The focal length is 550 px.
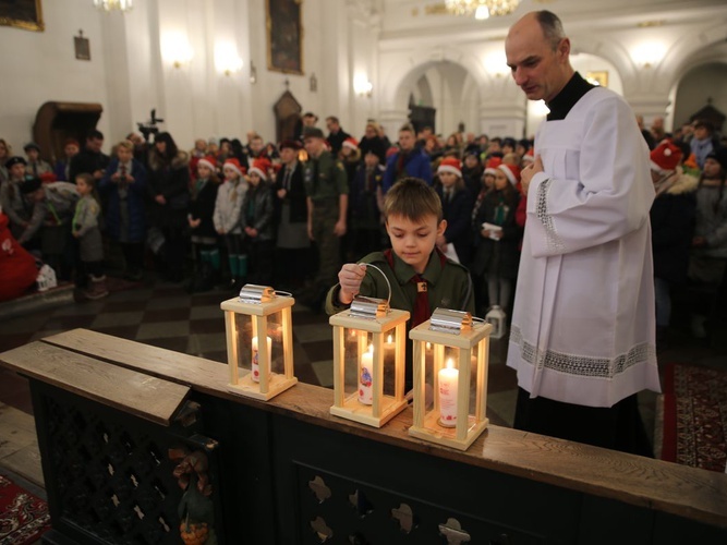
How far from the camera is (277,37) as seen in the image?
490 inches

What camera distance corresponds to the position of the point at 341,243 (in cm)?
681

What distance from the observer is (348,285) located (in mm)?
1588

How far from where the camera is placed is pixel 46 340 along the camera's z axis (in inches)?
93.4

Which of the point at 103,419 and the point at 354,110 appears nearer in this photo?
the point at 103,419

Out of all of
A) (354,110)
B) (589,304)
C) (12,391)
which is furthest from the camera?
(354,110)

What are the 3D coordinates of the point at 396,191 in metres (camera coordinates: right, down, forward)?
(0.11, -0.26, 1.79)

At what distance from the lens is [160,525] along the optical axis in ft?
6.41

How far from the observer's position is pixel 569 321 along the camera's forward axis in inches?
73.5

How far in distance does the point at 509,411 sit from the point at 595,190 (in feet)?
6.81

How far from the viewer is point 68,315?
5482mm

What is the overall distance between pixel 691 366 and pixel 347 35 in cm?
1319

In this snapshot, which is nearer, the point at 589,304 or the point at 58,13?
the point at 589,304

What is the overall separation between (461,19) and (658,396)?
1390 centimetres

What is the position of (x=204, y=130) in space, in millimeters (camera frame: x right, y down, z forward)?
(-2976, -2659, 10275)

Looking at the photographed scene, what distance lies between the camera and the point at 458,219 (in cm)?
501

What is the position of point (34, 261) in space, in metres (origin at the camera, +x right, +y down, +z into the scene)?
(-3.42, -0.12, 5.69)

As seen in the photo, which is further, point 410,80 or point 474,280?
point 410,80

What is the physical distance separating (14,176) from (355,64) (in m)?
10.8

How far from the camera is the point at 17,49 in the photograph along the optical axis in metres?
7.70

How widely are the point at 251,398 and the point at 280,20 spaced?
1247 centimetres

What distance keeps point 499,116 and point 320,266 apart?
11.2 metres

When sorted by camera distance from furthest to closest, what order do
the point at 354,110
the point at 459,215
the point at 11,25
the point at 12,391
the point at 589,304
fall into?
the point at 354,110
the point at 11,25
the point at 459,215
the point at 12,391
the point at 589,304
